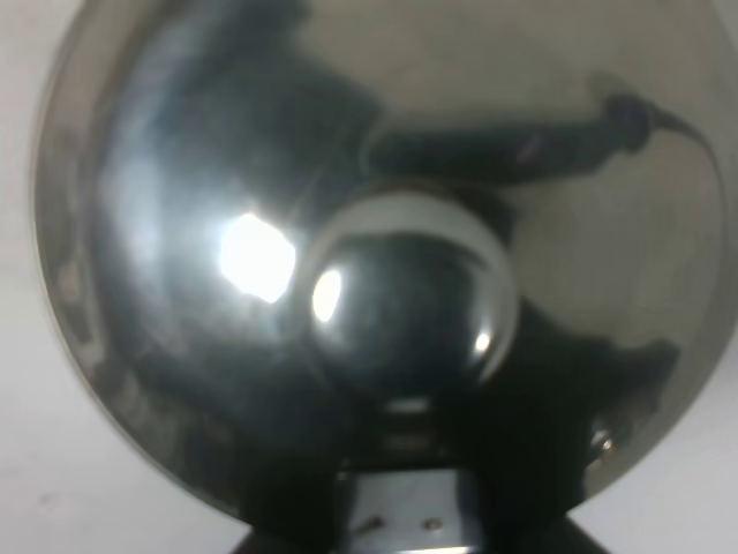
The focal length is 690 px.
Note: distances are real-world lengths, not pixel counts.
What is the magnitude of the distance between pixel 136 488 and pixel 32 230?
70 mm

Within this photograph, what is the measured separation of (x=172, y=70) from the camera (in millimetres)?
157

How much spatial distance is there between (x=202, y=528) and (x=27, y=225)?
0.088m

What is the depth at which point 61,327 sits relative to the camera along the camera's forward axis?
0.567 feet

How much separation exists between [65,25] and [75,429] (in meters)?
0.098

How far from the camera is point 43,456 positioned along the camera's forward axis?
0.182 metres

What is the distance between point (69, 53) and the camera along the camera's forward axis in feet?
0.528

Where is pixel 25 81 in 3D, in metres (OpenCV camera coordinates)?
(-0.079, -0.047, 0.163)

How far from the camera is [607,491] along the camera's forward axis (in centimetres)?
17.0

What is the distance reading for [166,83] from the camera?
6.21 inches

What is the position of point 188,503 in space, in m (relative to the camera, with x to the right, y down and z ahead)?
(-0.046, 0.057, 0.180)

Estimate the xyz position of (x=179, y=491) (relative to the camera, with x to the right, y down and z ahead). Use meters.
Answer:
(-0.048, 0.054, 0.179)

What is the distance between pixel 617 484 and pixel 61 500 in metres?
0.141

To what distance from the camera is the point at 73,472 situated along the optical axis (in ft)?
0.596

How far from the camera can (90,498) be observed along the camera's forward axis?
183 mm

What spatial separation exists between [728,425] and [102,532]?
0.521 feet

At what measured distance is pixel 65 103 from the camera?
163mm

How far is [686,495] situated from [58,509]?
6.25 inches
